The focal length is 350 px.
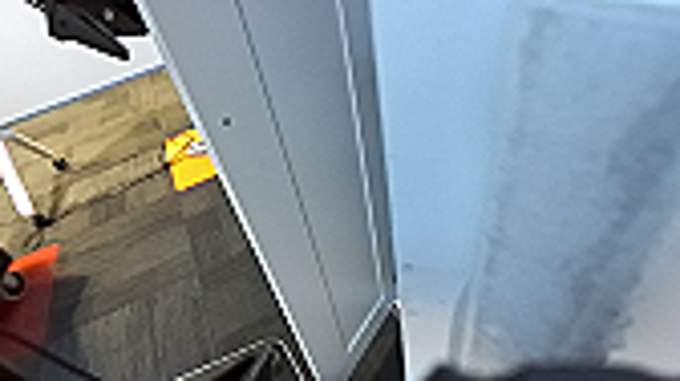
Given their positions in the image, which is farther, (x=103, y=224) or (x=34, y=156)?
(x=34, y=156)

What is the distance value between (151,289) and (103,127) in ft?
5.63

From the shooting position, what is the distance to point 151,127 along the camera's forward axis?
2373 mm

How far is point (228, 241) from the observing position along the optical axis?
1.52 meters

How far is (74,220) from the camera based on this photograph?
1.88 m

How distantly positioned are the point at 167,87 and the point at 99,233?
1.45 meters

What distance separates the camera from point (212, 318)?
1283 mm

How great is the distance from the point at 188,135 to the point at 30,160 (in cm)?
131.2

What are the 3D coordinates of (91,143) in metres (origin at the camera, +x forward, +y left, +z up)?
(2.446, 1.665, 0.346)

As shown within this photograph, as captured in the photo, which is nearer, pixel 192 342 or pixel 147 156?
pixel 192 342

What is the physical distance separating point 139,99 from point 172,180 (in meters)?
1.26

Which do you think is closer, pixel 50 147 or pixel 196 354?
pixel 196 354

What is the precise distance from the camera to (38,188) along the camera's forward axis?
2.20 meters

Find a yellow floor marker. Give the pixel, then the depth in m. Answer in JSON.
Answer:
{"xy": [192, 164], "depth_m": 1.966}

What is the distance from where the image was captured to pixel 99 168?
219.2 cm

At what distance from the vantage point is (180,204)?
1.77 meters

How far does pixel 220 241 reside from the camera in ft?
5.03

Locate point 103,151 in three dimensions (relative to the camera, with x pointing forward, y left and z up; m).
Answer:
(2.326, 1.502, 0.275)
